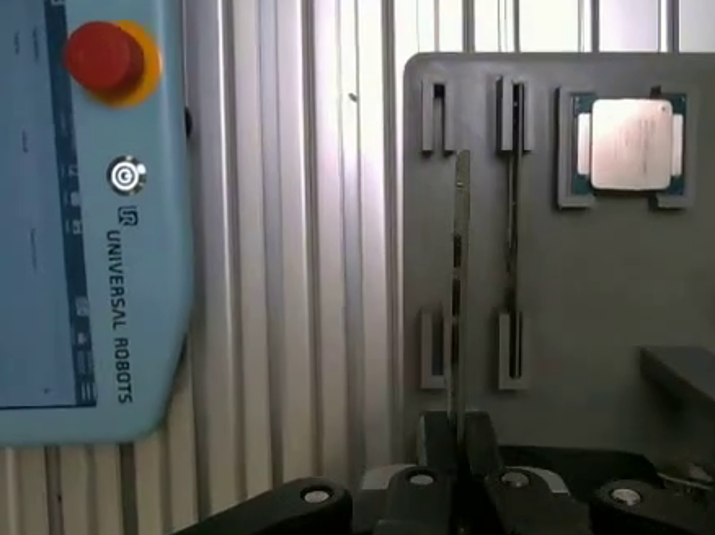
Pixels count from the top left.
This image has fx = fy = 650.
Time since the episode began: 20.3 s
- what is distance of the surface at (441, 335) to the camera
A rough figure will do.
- 31 centimeters.
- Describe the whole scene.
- A black gripper holds a thin upright piece near a grey holder that has slots and a square, silver-topped chip in it. To the left is a light blue Universal Robots control panel with a screen, a red button and a power button. Both are over a ridged metallic surface.
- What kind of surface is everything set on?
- Things are set on a ridged, metallic-looking surface with long parallel grooves.
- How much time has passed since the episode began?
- 20.3 seconds
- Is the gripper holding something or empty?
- Holding a thin, flat piece
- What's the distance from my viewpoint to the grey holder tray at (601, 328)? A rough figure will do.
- 31 centimeters.
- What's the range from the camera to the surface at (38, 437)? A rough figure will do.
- 31 centimeters.
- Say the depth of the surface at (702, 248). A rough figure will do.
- 30 centimeters.
